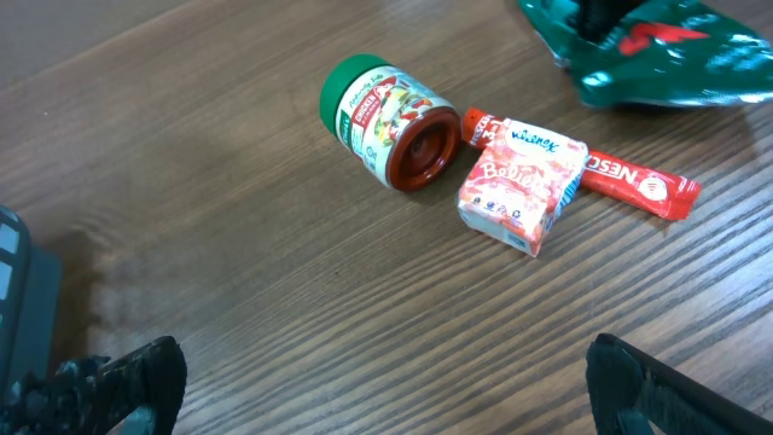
TCP aim correction toward the small jar at (393, 121): Right 0.003 metres and up 0.022 metres
TCP to the small jar at (393, 121) along tool axis: 0.160 metres
